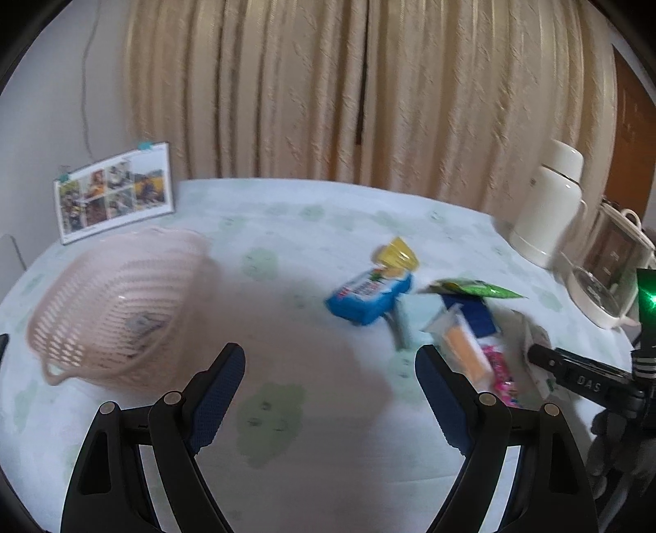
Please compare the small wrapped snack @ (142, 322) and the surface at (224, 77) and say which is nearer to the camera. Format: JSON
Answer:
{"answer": "small wrapped snack @ (142, 322)"}
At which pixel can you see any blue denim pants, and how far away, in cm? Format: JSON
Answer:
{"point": null, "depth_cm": null}
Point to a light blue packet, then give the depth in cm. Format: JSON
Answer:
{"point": [369, 295], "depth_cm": 22.3}
